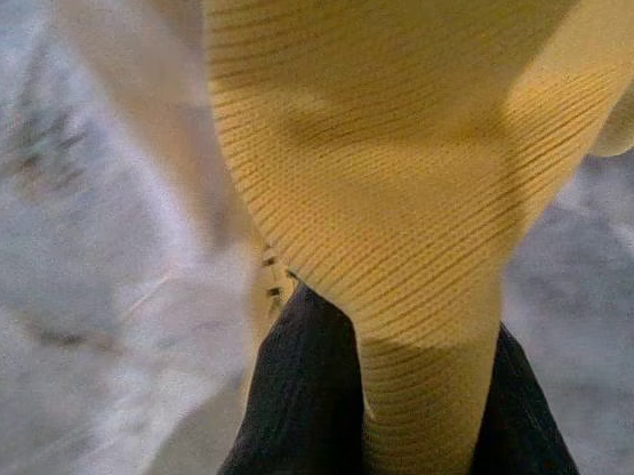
Q: Give the depth of the point at [487, 254] relative to the camera.
[A] 0.037 m
[B] 0.023 m
[C] 0.098 m
[D] 0.060 m
A: [D] 0.060 m
Q: Compute the depth of the point at [460, 192] in camera coordinates.
[A] 0.030 m
[B] 0.062 m
A: [B] 0.062 m
Q: Which sits further from the lens, the point at [237, 93] or the point at [123, 252]?
[A] the point at [123, 252]
[B] the point at [237, 93]
A: [A] the point at [123, 252]
Q: What's the length of the vector from the point at [460, 192] to the point at [487, 254]?
A: 0.009 m.
Q: Which has the lower depth value, the point at [371, 89] or the point at [90, 294]?
[A] the point at [90, 294]
[B] the point at [371, 89]
A: [B] the point at [371, 89]
Q: Depth to the point at [61, 302], please.
[A] 0.675 m
[B] 1.221 m
[C] 2.210 m
A: [A] 0.675 m
